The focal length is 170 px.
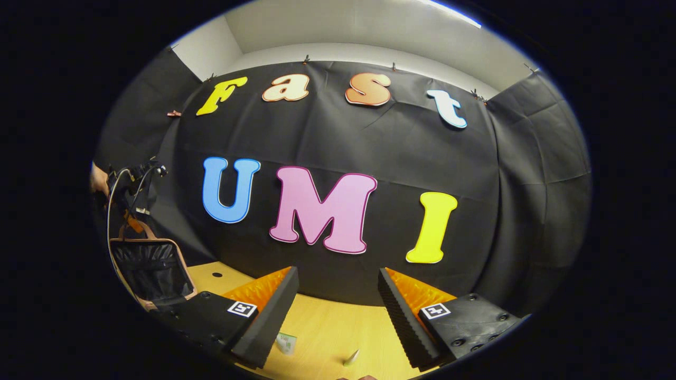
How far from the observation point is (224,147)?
0.604m

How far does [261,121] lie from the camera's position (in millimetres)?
618

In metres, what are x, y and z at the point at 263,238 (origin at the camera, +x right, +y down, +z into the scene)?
(-0.290, 0.194, 0.584)

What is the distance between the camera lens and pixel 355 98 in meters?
0.611

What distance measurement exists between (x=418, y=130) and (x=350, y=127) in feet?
0.875

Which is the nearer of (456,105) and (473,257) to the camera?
(473,257)

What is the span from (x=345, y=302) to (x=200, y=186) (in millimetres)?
873

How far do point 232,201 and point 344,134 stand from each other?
1.735 feet

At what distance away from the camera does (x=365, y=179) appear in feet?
1.837

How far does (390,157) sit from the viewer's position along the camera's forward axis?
56.5 cm

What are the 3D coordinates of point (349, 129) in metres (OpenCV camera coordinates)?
(0.042, -0.279, 0.593)

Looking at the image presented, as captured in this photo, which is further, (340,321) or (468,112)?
(468,112)

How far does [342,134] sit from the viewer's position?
58.9cm

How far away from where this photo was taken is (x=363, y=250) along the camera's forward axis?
1.781 feet

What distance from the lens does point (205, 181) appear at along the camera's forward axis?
579 mm

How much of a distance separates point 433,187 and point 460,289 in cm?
55.7

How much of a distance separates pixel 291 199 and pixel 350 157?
0.881 ft

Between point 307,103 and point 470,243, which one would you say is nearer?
point 470,243

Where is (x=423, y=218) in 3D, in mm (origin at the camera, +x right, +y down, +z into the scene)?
(298, 95, 534)

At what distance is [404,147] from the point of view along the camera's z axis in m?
0.565

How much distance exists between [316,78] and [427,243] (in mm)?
970
